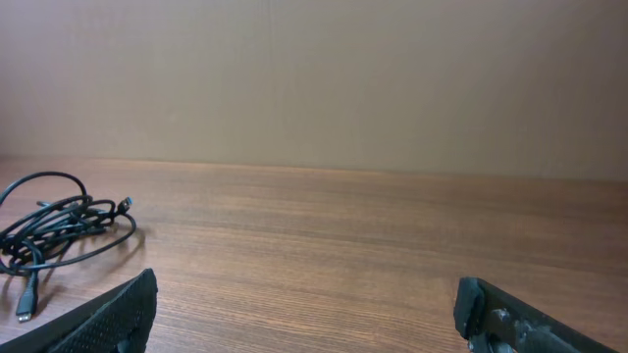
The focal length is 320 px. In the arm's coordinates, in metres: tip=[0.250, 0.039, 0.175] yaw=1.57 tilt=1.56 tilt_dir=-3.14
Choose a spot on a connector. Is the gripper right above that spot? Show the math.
Connector: at (26, 305)
Where the gripper would land: below the picture
Error right in the picture ≈ -0.303 m
Error up in the picture ≈ 0.166 m
Picture right, in the arm's axes = (cos(yaw), sin(yaw)) = (cos(1.57), sin(1.57)) = (0.001, 1.000)
Picture up, in the arm's axes = (-sin(yaw), cos(yaw)) = (-1.000, 0.001)
Move = error right × picture right + error up × picture up = -0.303 × (0.001, 1.000) + 0.166 × (-1.000, 0.001) = (-0.166, -0.303) m
Target = tip + move = (0.250, 0.039) + (-0.166, -0.303) = (0.084, -0.264) m
Distance to move = √((-0.166)² + (-0.303)²) = 0.345 m
Lined up (within 0.02 m)? 0.345 ≥ 0.02, so no
